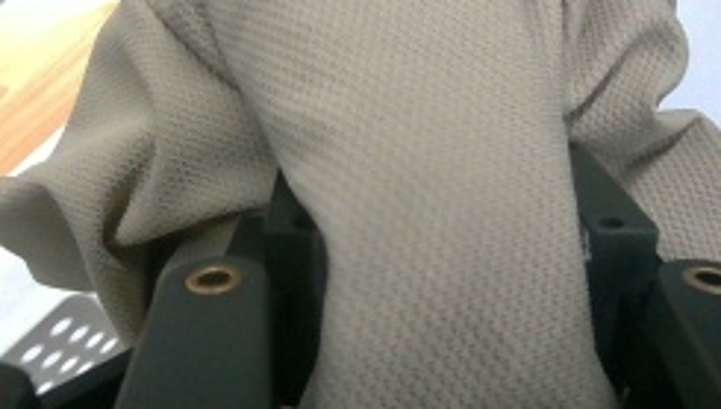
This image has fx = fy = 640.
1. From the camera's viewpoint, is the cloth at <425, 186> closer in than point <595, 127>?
yes
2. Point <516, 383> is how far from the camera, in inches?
approx. 3.0 inches
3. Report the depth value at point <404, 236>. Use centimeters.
approx. 8.3 centimeters
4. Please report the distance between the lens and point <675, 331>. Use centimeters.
approx. 7.1 centimeters
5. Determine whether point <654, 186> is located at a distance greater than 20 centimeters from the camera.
no
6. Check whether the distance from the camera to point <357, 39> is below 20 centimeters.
yes
